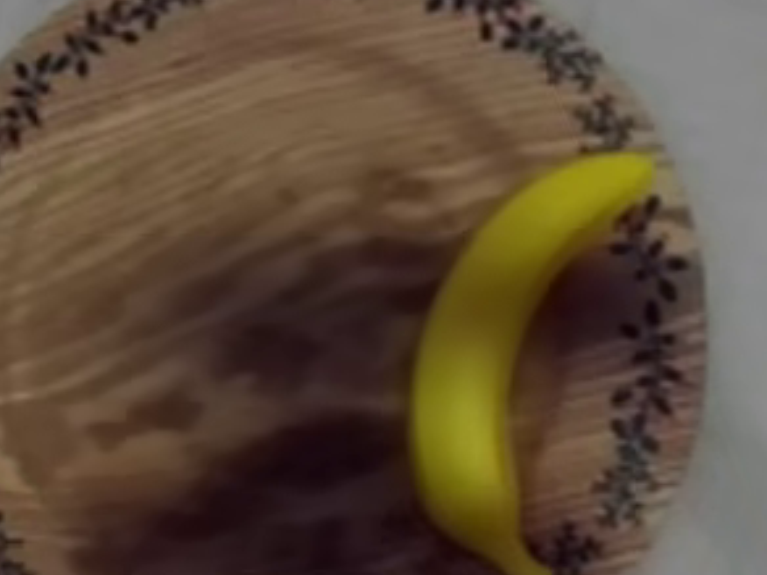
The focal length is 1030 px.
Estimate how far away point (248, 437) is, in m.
0.359
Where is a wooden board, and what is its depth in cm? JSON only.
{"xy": [137, 269], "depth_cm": 37.3}
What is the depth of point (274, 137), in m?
0.366
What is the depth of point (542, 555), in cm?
32.8
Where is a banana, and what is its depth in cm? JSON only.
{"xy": [500, 361], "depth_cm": 31.5}
